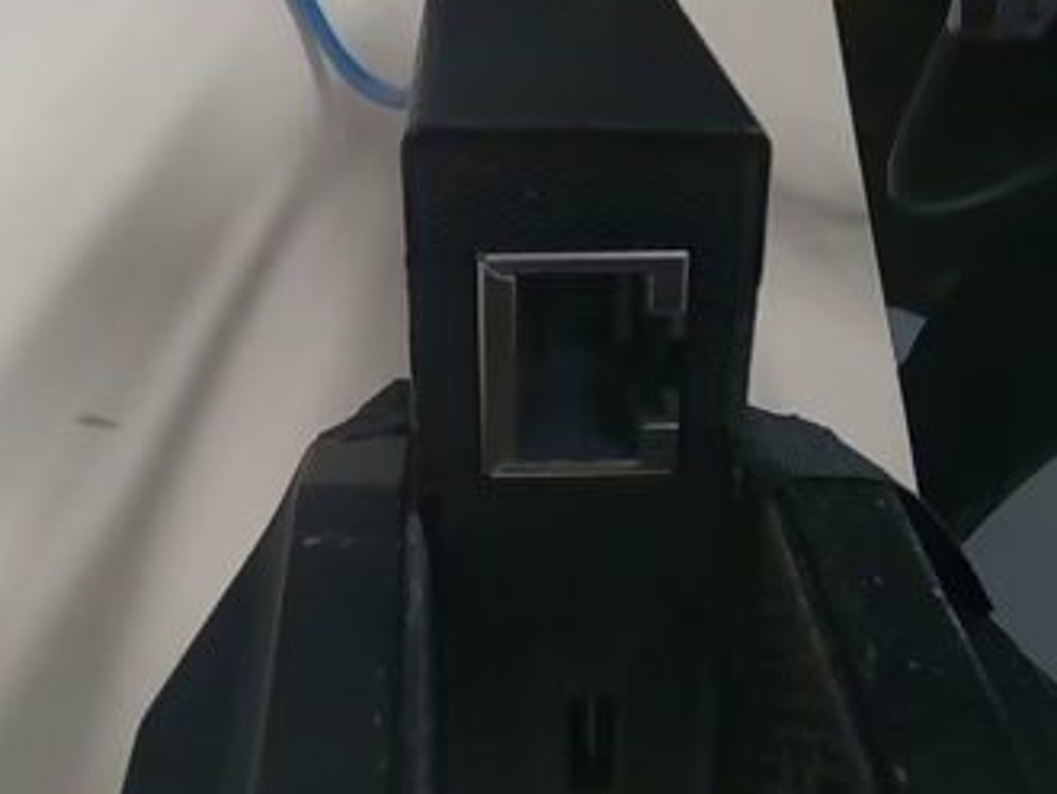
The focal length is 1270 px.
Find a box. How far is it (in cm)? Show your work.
Position in the image: (578, 414)
Edges: (417, 429), (731, 429)
Size in the image = 731 - 417 = 314 px
Physical size ≈ 1.9 cm
Depth = focal length * physical size / size in the image = 1270 * 1.9 / 314 = 7.7 cm
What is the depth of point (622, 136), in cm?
7.4
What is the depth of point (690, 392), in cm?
7.7
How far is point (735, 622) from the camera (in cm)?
8.0
